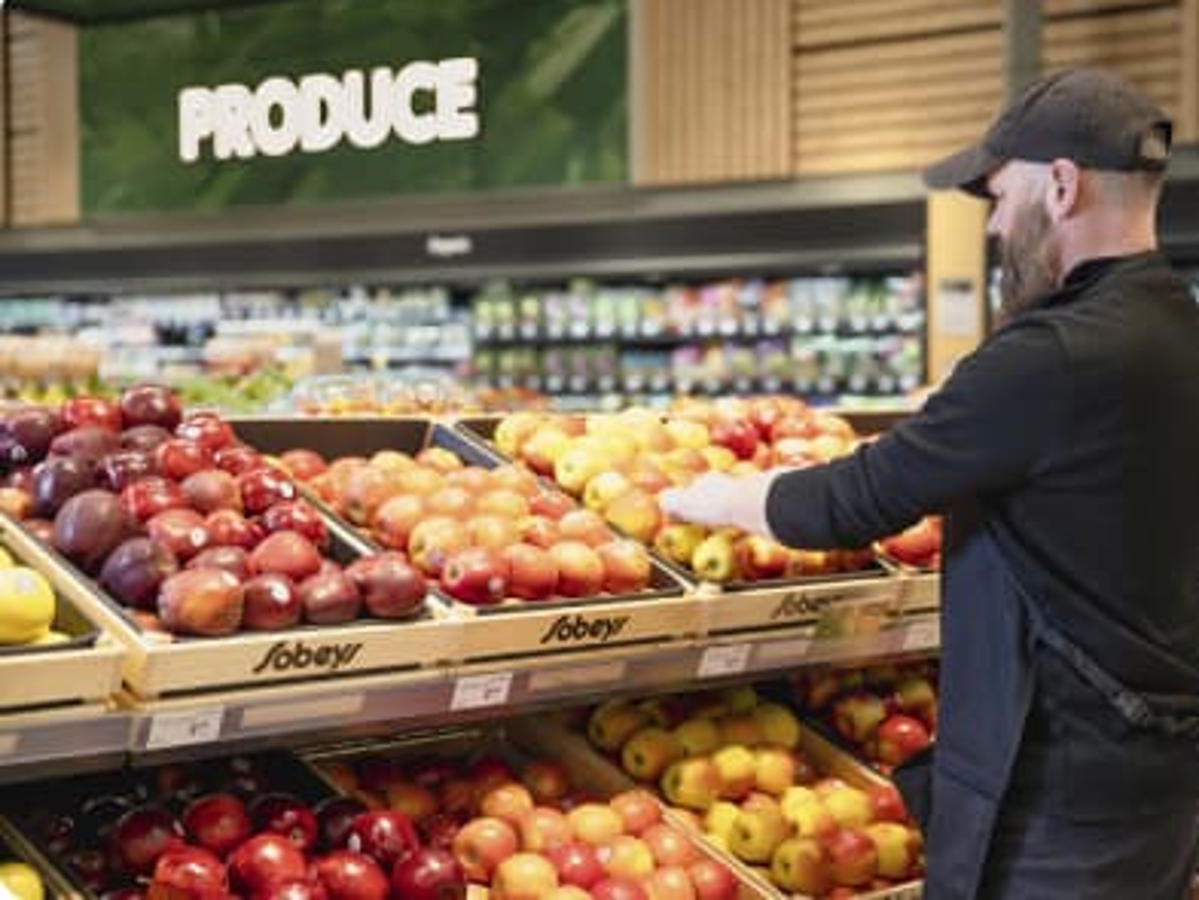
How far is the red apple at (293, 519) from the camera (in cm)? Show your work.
Opposite edges: (260, 515), (327, 533)
Actual span ~ 10.2 cm
Apparent span = sqrt((327 - 260)**2 + (533 - 515)**2) = 69 px
Focal length ~ 1720 px
Depth = focal length * actual span / apparent span = 1720 * 10.2 / 69 = 254.3 cm
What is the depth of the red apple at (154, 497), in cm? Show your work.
Opposite edges: (126, 506), (179, 487)
Actual span ~ 8.0 cm
Apparent span = sqrt((179 - 126)**2 + (506 - 487)**2) = 56 px
Depth = focal length * actual span / apparent span = 1720 * 8.0 / 56 = 245.7 cm
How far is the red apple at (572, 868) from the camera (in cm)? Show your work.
Opposite edges: (566, 843), (587, 890)
Actual span ~ 8.0 cm
Apparent span = sqrt((587 - 566)**2 + (890 - 843)**2) = 51 px
Depth = focal length * actual span / apparent span = 1720 * 8.0 / 51 = 269.8 cm
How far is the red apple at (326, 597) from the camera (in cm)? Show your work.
Opposite edges: (300, 597), (361, 597)
Actual span ~ 8.1 cm
Apparent span = 361 - 300 = 61 px
Depth = focal length * actual span / apparent span = 1720 * 8.1 / 61 = 228.4 cm
